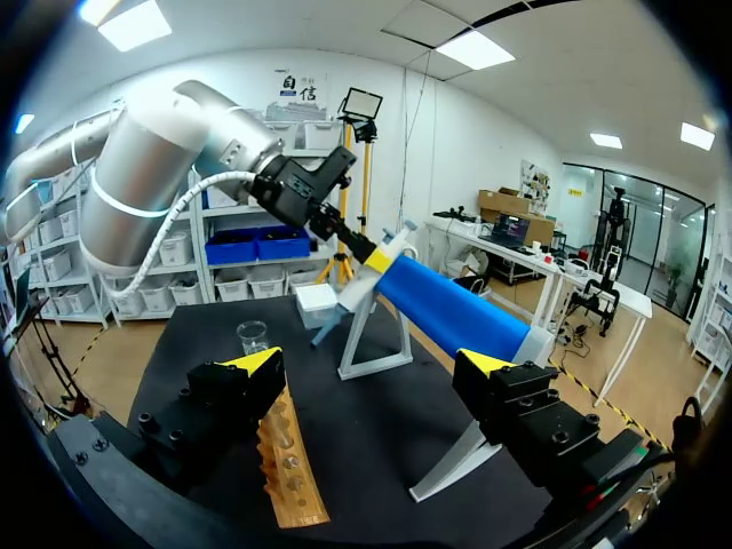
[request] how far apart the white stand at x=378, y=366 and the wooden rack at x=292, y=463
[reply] 0.30 m
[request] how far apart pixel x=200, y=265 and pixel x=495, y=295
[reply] 2.69 m
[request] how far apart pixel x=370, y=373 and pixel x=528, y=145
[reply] 4.60 m
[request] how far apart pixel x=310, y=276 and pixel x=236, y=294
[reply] 0.71 m
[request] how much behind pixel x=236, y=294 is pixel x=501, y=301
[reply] 0.31 m
